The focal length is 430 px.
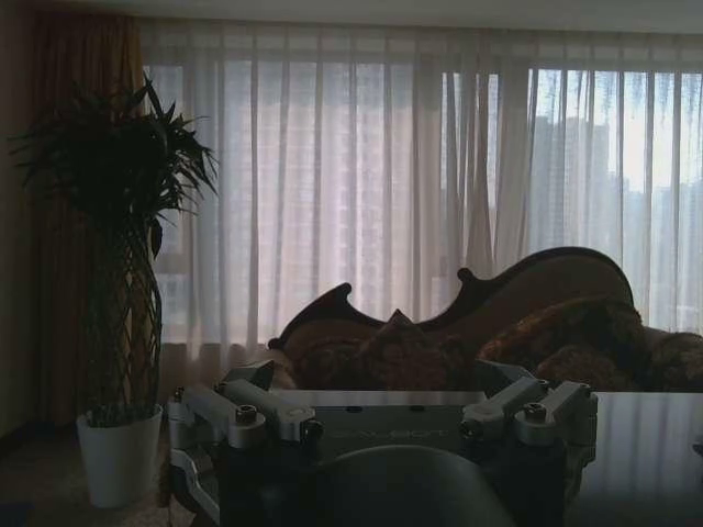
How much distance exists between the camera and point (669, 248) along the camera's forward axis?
2.61 metres

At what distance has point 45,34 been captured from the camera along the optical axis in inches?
90.50

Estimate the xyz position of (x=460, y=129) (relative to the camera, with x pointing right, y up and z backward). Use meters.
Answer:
(0.638, 0.820, -2.552)

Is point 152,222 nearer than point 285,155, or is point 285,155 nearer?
point 152,222

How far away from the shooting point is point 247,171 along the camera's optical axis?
2.51 m

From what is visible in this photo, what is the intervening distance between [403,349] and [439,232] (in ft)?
3.67

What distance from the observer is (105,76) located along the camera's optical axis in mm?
2322

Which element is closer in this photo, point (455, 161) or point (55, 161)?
point (55, 161)

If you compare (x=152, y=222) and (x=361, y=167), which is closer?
(x=152, y=222)

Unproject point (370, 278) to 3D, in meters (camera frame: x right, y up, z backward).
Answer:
(0.106, -0.062, -2.560)

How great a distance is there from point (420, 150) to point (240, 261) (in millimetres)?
1239

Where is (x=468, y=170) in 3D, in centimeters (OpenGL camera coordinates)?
(68.3, 57.3, -255.1)

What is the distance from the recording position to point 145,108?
2375 millimetres

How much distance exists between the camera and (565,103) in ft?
8.48

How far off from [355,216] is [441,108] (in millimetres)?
816

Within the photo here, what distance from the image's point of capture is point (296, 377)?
164.7cm

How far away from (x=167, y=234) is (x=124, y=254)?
0.78 meters

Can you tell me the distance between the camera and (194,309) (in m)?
2.53

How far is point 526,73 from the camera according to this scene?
2.57 meters

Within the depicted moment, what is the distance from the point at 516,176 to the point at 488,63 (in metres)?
0.69

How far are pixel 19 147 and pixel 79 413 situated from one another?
4.703 feet
